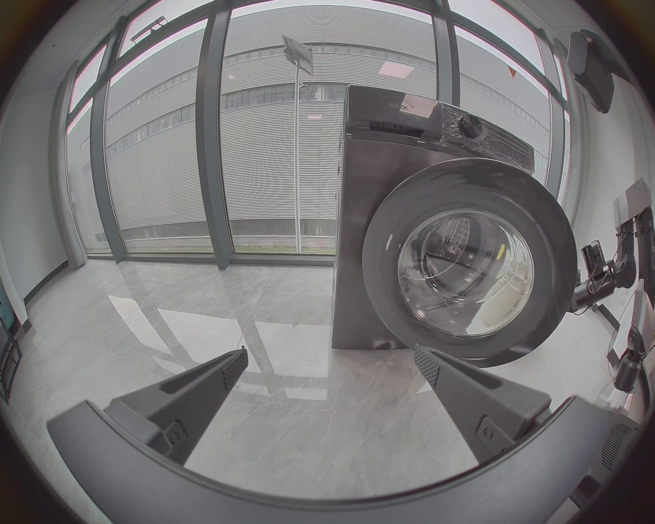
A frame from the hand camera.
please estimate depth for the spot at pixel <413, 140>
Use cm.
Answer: 31.6 centimetres
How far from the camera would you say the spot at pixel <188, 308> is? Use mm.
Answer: 820 millimetres
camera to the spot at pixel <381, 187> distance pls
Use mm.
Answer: 376 millimetres
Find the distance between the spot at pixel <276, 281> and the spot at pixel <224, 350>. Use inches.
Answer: 20.7 inches
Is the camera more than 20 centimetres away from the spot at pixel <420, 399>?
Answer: yes
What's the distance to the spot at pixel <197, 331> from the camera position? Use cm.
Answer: 69.9 centimetres
